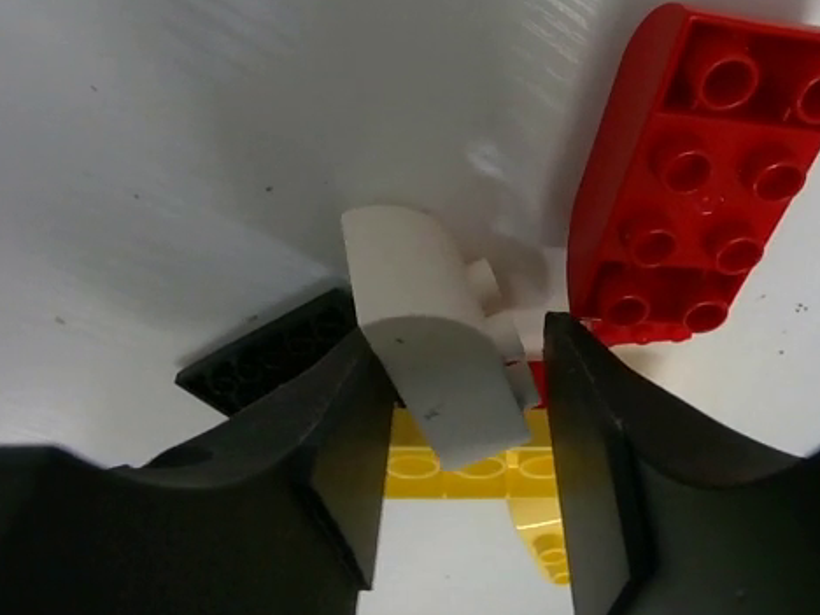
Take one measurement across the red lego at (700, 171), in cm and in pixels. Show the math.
Real size ≈ 3.5 cm
Opposite edges: (601, 122), (782, 212)
Apparent size = √((782 − 601)² + (212 − 122)²) = 202 px
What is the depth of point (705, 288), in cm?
13.0
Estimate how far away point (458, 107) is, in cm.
12.3
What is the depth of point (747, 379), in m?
0.182
